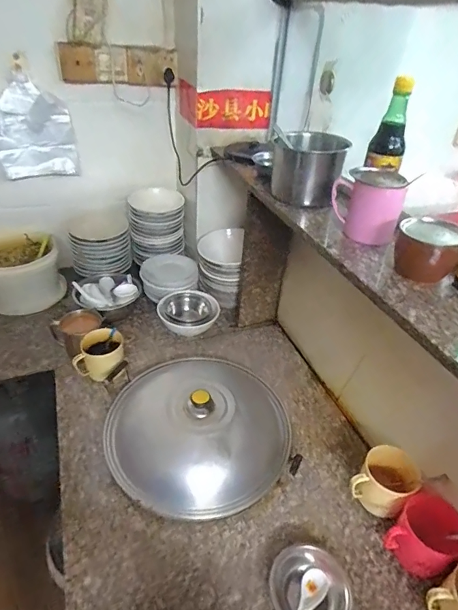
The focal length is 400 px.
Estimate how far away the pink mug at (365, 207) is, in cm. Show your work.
Edge pixels: (370, 168), (370, 246)
Real size ≈ 13.2 cm
Size in the image = 246 − 168 = 78 px
Depth = focal length × real size ÷ size in the image = 400 × 13.2 ÷ 78 = 67.7 cm
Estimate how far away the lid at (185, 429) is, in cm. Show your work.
Edge pixels: (102, 439), (291, 439)
Real size ≈ 39.9 cm
Size in the image = 291 − 102 = 189 px
Depth = focal length × real size ÷ size in the image = 400 × 39.9 ÷ 189 = 84.4 cm
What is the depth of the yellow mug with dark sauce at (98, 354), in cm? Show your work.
Edge pixels: (99, 328), (99, 382)
Real size ≈ 13.3 cm
Size in the image = 382 − 328 = 54 px
Depth = focal length × real size ÷ size in the image = 400 × 13.3 ÷ 54 = 98.5 cm
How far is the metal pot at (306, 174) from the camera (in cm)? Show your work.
Edge pixels: (273, 145), (351, 145)
Real size ≈ 15.5 cm
Size in the image = 351 − 273 = 78 px
Depth = focal length × real size ÷ size in the image = 400 × 15.5 ÷ 78 = 79.5 cm
